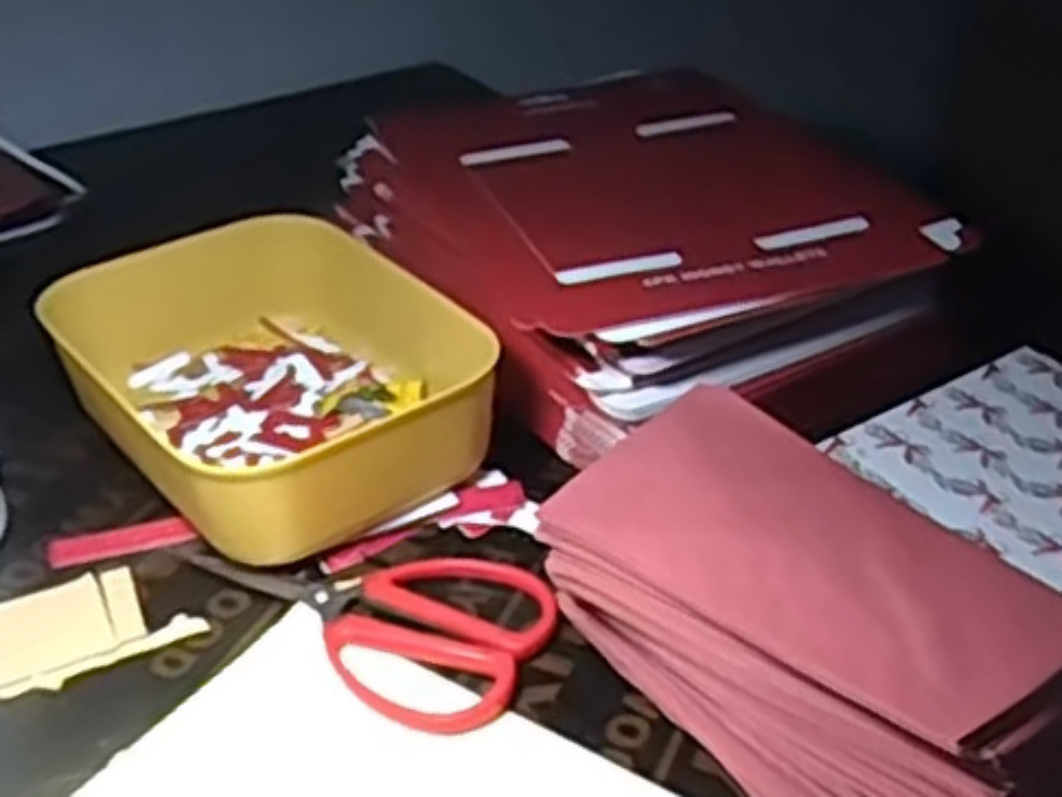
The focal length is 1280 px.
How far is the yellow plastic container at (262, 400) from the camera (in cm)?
56.6
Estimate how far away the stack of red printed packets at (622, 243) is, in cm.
66.1
